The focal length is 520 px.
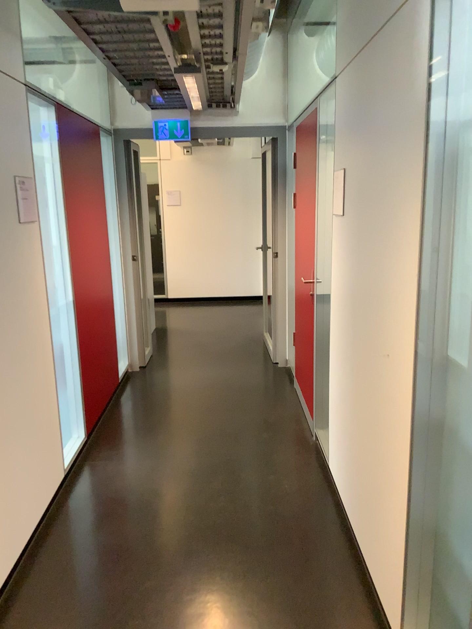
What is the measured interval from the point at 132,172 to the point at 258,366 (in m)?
2.13

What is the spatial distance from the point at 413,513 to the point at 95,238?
288 centimetres

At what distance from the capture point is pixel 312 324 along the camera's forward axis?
11.1 feet

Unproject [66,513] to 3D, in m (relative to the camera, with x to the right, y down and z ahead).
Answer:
(-0.87, 1.07, 2.71)

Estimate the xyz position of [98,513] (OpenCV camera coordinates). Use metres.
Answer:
(-0.70, 1.06, 2.69)

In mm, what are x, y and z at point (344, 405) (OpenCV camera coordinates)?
(526, 472, 2518)

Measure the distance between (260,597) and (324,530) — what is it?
1.72ft

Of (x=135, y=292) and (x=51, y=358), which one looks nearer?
(x=51, y=358)

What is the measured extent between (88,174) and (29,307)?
5.17ft

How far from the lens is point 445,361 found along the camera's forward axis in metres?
1.50

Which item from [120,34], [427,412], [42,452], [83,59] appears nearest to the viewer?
[427,412]

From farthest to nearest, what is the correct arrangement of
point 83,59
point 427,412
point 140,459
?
point 83,59 → point 140,459 → point 427,412

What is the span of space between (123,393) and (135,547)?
6.82 feet

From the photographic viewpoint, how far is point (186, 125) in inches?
176

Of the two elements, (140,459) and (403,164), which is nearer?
(403,164)

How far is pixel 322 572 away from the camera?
2.24 metres

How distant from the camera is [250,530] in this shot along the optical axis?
8.32ft

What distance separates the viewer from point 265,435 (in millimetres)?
3543

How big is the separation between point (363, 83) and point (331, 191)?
82cm

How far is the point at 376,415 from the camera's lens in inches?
77.8

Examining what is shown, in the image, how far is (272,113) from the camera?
452cm

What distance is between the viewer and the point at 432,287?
150 cm

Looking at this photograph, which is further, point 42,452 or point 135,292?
point 135,292
